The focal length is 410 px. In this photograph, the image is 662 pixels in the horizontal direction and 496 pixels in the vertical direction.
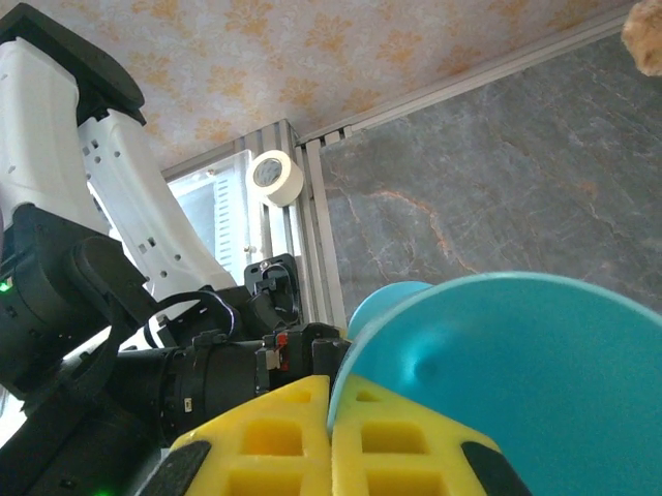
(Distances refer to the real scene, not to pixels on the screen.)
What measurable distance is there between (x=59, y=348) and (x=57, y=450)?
6.0 centimetres

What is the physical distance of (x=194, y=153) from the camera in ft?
2.063

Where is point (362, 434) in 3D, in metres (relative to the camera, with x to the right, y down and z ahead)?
(0.005, 0.032, 0.067)

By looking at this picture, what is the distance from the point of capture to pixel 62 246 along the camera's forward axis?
205 mm

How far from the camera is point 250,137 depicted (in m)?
0.603

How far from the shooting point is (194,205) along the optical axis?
23.52 inches

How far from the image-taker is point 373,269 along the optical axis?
0.452m

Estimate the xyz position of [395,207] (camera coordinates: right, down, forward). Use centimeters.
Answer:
(7.0, -4.3, 46.9)

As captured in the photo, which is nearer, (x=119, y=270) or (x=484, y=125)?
(x=119, y=270)

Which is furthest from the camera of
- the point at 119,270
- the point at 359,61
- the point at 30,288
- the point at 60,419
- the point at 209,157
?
the point at 209,157

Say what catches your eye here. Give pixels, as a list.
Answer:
- teal wall (517,372)

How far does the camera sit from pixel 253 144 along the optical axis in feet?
1.957

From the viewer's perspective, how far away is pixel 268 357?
201 millimetres

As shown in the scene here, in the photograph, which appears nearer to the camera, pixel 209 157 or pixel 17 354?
pixel 17 354

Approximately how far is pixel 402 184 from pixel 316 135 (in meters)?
0.173

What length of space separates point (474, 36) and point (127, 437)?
0.555 meters

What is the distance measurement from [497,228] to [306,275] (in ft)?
0.717

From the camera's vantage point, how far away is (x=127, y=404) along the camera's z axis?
0.687 feet
